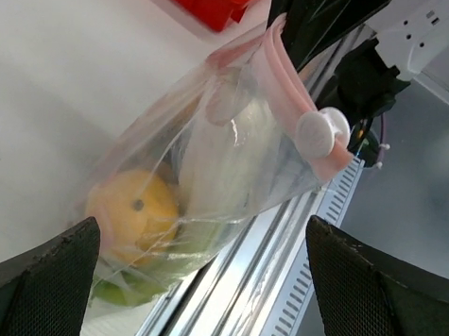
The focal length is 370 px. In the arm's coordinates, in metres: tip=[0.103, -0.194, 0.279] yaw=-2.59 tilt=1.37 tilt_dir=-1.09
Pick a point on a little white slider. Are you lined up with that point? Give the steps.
Little white slider: at (323, 132)
Where the gripper would land if lowered straight down: (124, 314)
Gap right in the picture: about 0.025 m
Gap up in the picture: about 0.015 m
Picture right, in the arm's axes = (cos(yaw), sin(yaw)) = (cos(-2.59), sin(-2.59)) = (-0.852, -0.524)
Picture up, in the arm's axes = (-sin(yaw), cos(yaw)) = (0.524, -0.852)
Move = gap right * picture right + gap up * picture up = 0.025 * (-0.852, -0.524) + 0.015 * (0.524, -0.852) = (-0.013, -0.026) m
New position = tip + move = (0.103, -0.194) + (-0.013, -0.026) = (0.090, -0.220) m
Distance to move = sqrt((-0.013)^2 + (-0.026)^2) = 0.029 m
Lined up (within 0.02 m)? 0.029 >= 0.02, so no
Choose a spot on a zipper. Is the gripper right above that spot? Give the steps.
Zipper: at (293, 79)
Where the gripper would land if lowered straight down: (124, 314)
Gap right in the picture: about 0.019 m
Gap up in the picture: about 0.038 m
Picture right, in the arm's axes = (cos(yaw), sin(yaw)) = (cos(-2.59), sin(-2.59)) = (-0.852, -0.524)
Picture up, in the arm's axes = (-sin(yaw), cos(yaw)) = (0.524, -0.852)
Move = gap right * picture right + gap up * picture up = 0.019 * (-0.852, -0.524) + 0.038 * (0.524, -0.852) = (0.004, -0.042) m
New position = tip + move = (0.103, -0.194) + (0.004, -0.042) = (0.107, -0.236) m
Distance to move = sqrt(0.004^2 + (-0.042)^2) = 0.042 m
Lined up (within 0.02 m)? 0.042 >= 0.02, so no
